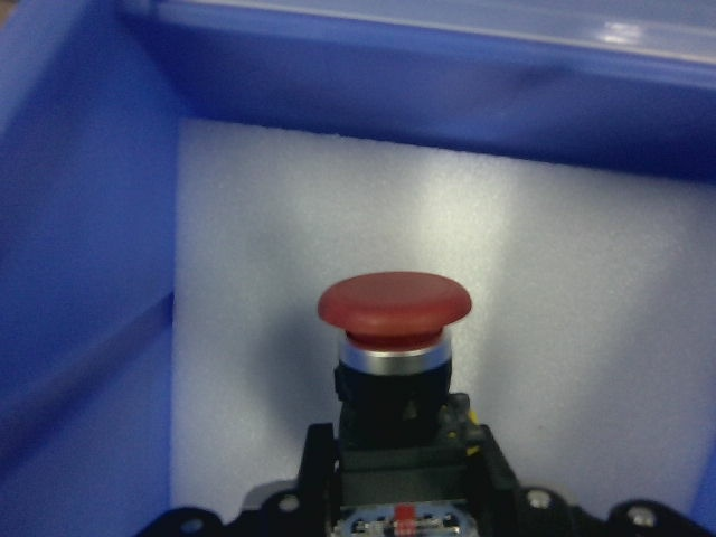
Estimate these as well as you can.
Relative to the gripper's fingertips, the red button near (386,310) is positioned 1 cm left, 5 cm up and 2 cm back.
